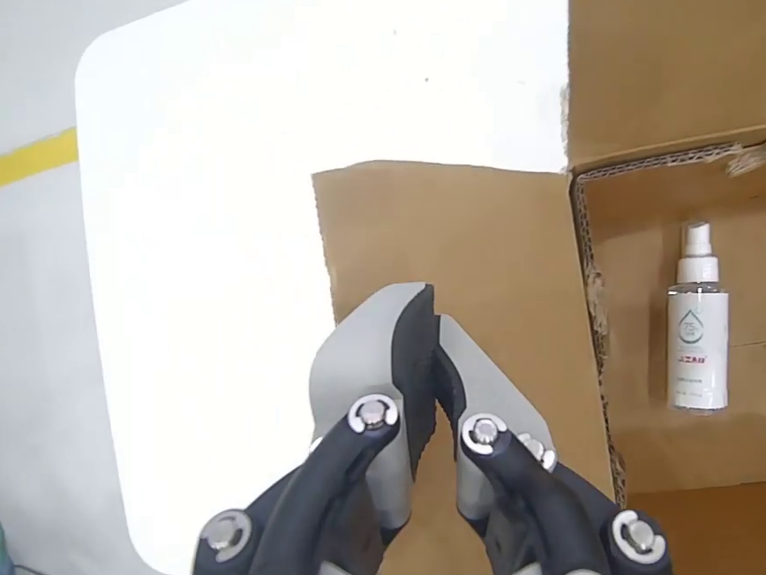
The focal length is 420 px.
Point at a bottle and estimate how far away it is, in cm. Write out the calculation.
Position in the image: (699, 303)
Edges: (697, 222), (697, 412)
Size in pixels = 412 - 222 = 190 px
Actual size ~ 13.8 cm
Distance = focal length * actual size / size in pixels = 420 * 13.8 / 190 = 30.5 cm
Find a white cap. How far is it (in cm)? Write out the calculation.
Position in the image: (699, 264)
Edges: (698, 222), (698, 282)
Size in pixels = 282 - 222 = 60 px
Actual size ~ 4.4 cm
Distance = focal length * actual size / size in pixels = 420 * 4.4 / 60 = 30.8 cm
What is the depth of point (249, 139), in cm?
39.9
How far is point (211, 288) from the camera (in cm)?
41.4
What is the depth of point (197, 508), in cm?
43.0
